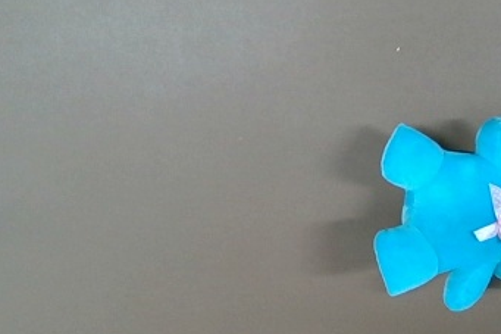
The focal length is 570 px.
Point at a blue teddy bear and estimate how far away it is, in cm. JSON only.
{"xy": [482, 215], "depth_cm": 50.8}
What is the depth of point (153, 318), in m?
0.58
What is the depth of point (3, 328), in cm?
59.4
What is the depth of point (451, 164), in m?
0.52
